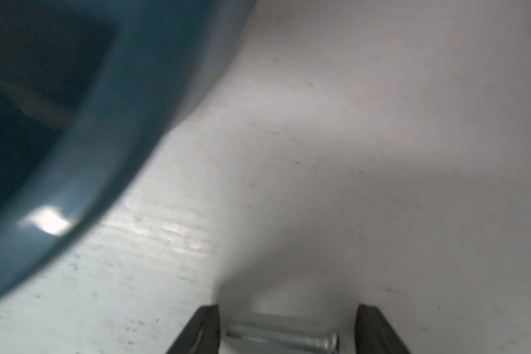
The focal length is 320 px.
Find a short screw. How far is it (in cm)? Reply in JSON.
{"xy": [265, 333], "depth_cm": 10.1}
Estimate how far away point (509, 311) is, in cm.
9.8
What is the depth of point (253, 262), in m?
0.098
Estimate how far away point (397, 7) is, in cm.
8.8
